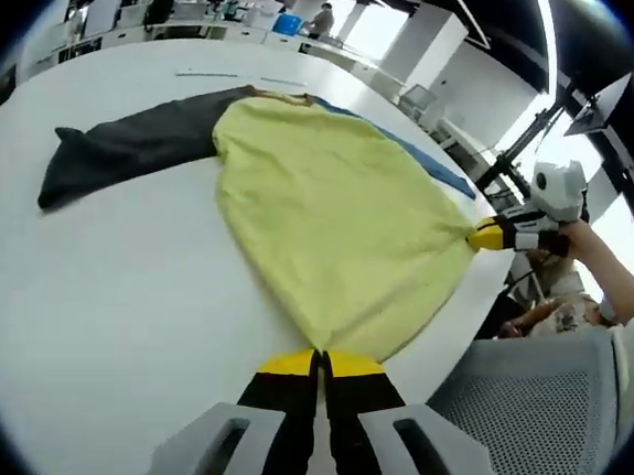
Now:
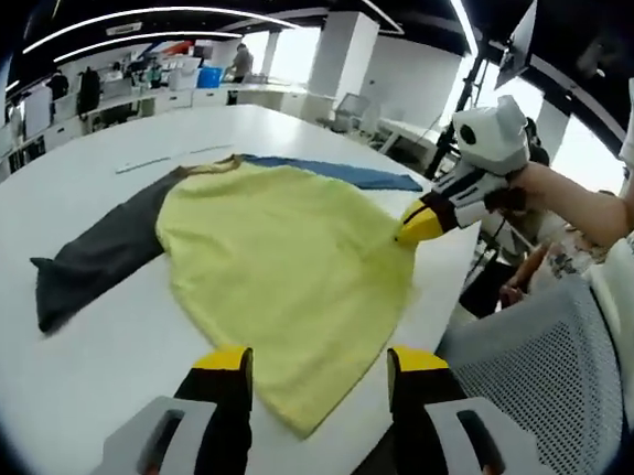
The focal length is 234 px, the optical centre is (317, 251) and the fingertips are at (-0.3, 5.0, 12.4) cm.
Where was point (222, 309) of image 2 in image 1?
[274, 232]
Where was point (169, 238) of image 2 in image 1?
[227, 143]
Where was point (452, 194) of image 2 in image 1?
[517, 221]
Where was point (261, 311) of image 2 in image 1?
[318, 248]
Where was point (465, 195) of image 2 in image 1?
[527, 225]
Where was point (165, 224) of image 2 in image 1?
[225, 130]
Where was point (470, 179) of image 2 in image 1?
[533, 215]
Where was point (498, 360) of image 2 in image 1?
[511, 383]
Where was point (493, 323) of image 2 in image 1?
[516, 346]
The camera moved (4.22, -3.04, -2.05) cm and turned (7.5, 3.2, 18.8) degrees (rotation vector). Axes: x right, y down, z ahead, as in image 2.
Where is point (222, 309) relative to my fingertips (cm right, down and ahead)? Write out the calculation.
In image 1: (274, 232)
Lens distortion: too large to triangulate
Depth by eye ≈ 19.3 cm
Right of the camera ≈ -8.5 cm
Down from the camera ≈ 5.2 cm
Offset = (right, down, depth) - fingertips = (-8.5, 5.2, 19.3) - (-0.3, 5.0, 12.4) = (-8.2, 0.2, 6.9) cm
Is that point where the fingertips would close? no
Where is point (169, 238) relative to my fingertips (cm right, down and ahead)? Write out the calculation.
In image 1: (227, 143)
Lens distortion: too large to triangulate
Depth by eye ≈ 23.4 cm
Right of the camera ≈ -17.3 cm
Down from the camera ≈ -1.5 cm
Offset = (right, down, depth) - fingertips = (-17.3, -1.5, 23.4) - (-0.3, 5.0, 12.4) = (-17.0, -6.5, 11.0) cm
Is that point where the fingertips would close? no
